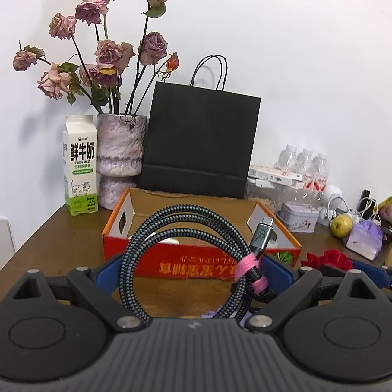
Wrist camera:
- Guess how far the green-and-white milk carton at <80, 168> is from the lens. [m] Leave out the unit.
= 0.454
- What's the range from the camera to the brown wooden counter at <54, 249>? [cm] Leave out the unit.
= 34.5
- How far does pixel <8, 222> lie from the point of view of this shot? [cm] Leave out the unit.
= 64.0
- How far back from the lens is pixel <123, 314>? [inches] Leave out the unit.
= 2.4
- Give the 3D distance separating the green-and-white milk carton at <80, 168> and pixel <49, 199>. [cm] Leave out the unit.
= 29.6
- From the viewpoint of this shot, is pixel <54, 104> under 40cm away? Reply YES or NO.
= NO
